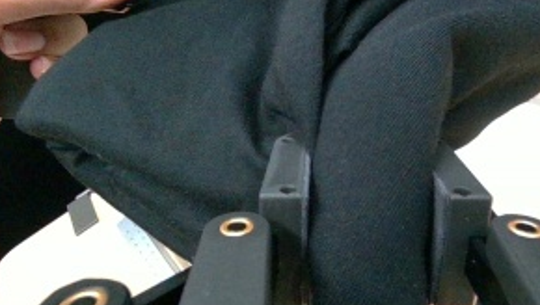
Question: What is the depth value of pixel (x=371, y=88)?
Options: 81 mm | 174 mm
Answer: 81 mm

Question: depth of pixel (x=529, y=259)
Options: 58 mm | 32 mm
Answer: 58 mm

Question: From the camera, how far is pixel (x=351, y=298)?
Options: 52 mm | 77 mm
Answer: 77 mm

